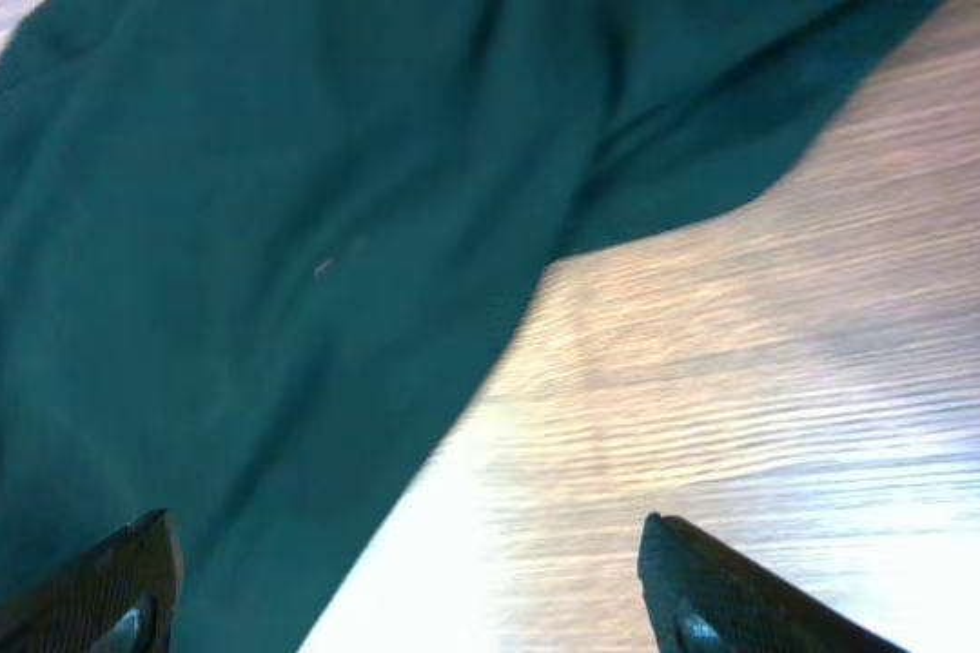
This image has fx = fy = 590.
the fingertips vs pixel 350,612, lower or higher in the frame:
higher
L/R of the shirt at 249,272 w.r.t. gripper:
left
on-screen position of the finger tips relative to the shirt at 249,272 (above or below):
below
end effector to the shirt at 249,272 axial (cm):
19.1
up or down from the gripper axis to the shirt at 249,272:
down
